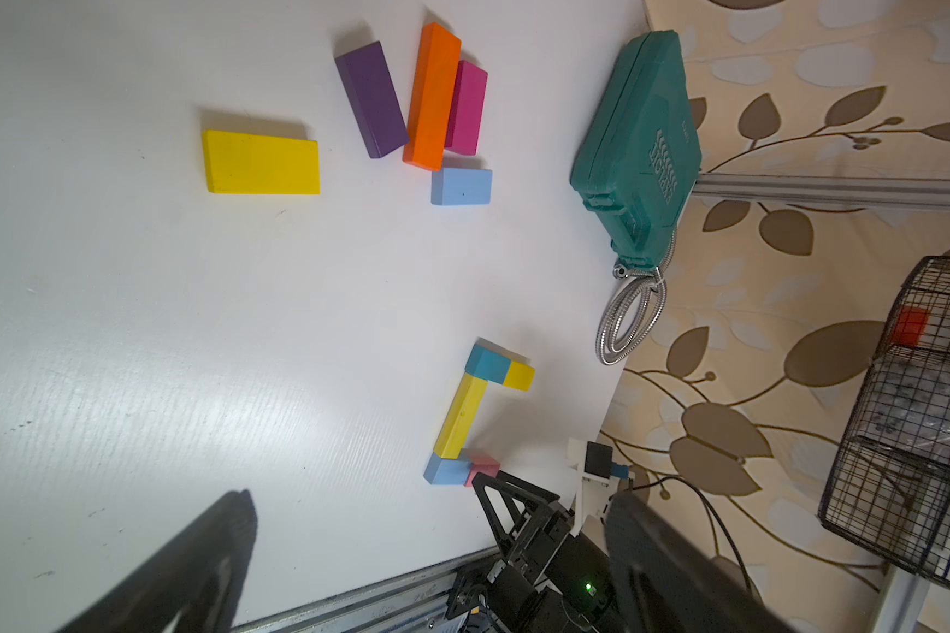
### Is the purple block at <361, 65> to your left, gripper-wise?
Yes

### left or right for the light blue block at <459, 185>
right

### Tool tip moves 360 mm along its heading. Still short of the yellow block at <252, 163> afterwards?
No

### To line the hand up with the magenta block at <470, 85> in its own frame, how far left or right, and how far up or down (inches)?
right: 1.2 / up: 4.0

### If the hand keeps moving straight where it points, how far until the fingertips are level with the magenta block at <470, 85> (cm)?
26.4

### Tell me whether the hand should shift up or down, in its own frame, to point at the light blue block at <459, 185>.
up

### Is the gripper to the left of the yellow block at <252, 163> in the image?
No

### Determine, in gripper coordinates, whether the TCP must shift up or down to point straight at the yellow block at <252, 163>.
up

